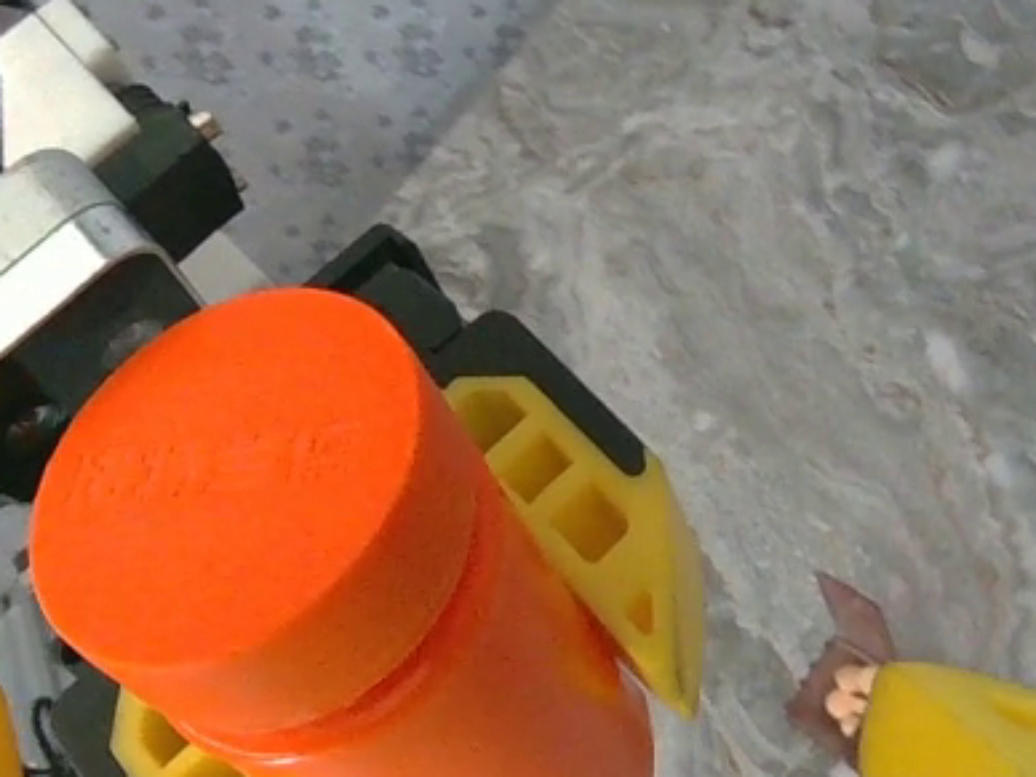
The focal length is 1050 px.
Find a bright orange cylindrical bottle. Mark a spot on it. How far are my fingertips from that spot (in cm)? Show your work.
Where the fingertips would meet: pixel (439, 721), depth ~ 9.3 cm
Bright orange cylindrical bottle: pixel (279, 540), depth ~ 10.6 cm
Forward = object depth - fingertip depth = 10.6 - 9.3 = 1.3 cm
Right of the fingertips ~ -1.6 cm
Down from the fingertips ~ -1.4 cm
Distance = sqrt(forward**2 + right**2 + down**2) = sqrt(1.3**2 + (-1.6)**2 + (-1.4)**2) = 2.5 cm
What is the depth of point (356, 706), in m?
0.115
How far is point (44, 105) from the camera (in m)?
0.155
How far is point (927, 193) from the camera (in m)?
0.500
